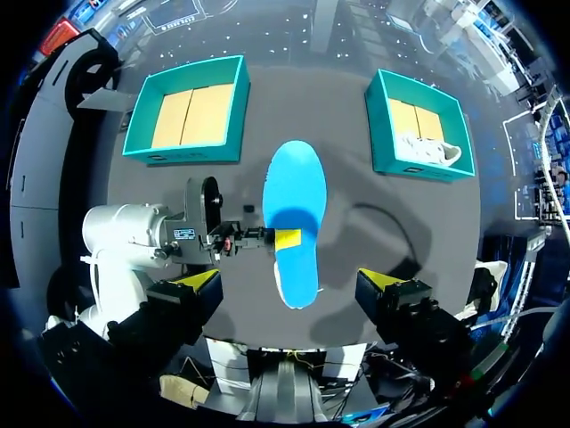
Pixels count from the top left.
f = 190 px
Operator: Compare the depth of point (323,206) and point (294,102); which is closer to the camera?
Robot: point (323,206)
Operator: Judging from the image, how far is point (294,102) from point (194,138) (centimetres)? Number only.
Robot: 34.4
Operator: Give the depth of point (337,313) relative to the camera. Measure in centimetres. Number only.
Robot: 52.0
